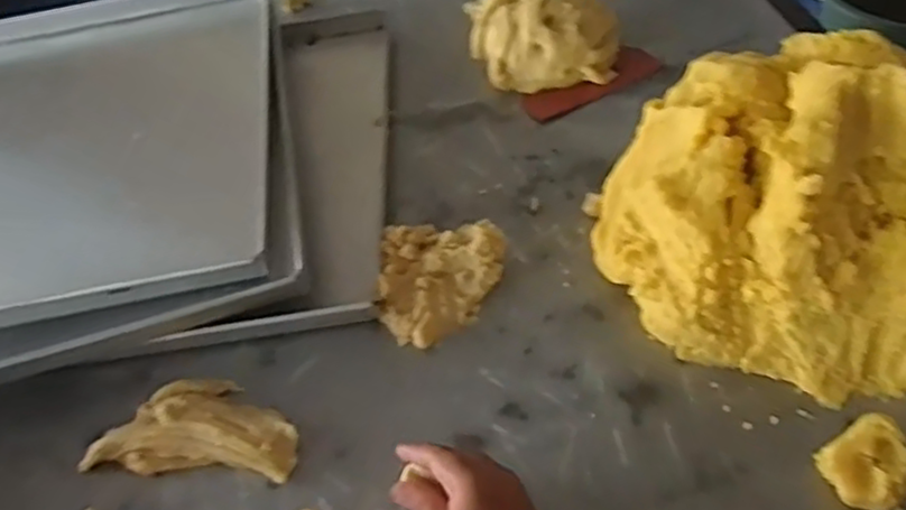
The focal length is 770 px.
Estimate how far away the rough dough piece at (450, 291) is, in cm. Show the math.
Edges: (378, 277), (501, 277)
Actual span ≈ 11.4 cm
Span in pixels = 501 − 378 = 123 px
Depth = focal length × actual span / span in pixels = 770 × 11.4 / 123 = 71.4 cm
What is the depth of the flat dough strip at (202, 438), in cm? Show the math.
Edges: (88, 448), (297, 461)
Actual span ≈ 17.5 cm
Span in pixels = √((297 − 88)² + (461 − 448)²) = 209 px
Depth = focal length × actual span / span in pixels = 770 × 17.5 / 209 = 64.5 cm
